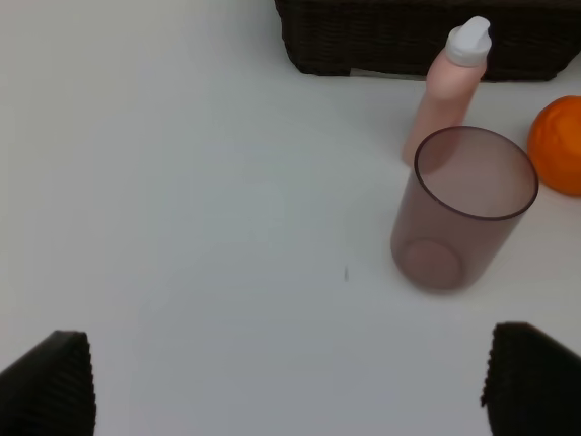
### Which way would you flick the orange at pixel x=559, y=146, left or right from the camera's view, to widen its gap to the pink bottle at pixel x=455, y=73?
A) left
B) right
B

### With pixel rows counted downward from the top edge, which has the smaller row number, the pink bottle at pixel x=455, y=73 or the cup?
A) the cup
B) the pink bottle
B

### To tow the pink bottle at pixel x=455, y=73 farther from the orange at pixel x=559, y=146, which way should the robot drag it, right or left?
A) right
B) left
B

